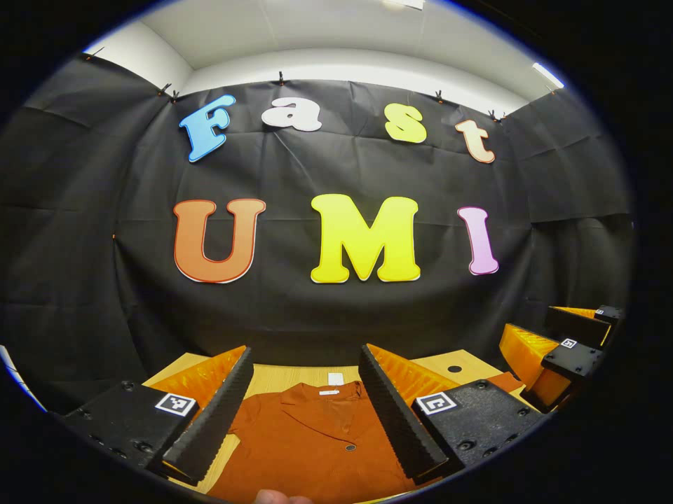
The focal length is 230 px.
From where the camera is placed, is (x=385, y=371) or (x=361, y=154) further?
(x=361, y=154)

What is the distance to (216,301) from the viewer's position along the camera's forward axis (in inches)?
24.25

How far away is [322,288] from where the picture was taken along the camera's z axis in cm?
67.0

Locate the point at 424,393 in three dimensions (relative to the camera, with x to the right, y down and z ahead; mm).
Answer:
(43, 73, 79)

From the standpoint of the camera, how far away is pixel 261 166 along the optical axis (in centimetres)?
67.6

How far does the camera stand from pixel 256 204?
26.01 inches

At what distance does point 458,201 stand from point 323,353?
0.80 m

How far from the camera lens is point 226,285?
624mm

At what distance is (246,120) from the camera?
0.68 m

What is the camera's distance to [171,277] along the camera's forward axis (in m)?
0.59

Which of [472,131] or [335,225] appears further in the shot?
[472,131]

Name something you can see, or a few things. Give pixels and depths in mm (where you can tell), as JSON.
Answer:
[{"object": "desk", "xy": [284, 378], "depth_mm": 606}, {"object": "rust shirt", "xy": [312, 440]}]

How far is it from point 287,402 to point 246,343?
0.29m

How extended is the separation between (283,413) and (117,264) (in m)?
0.80

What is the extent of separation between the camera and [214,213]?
63.6 centimetres

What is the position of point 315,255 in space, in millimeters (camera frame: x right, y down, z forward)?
(-64, 11, 675)

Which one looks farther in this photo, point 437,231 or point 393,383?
point 437,231

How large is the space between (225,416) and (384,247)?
0.68m
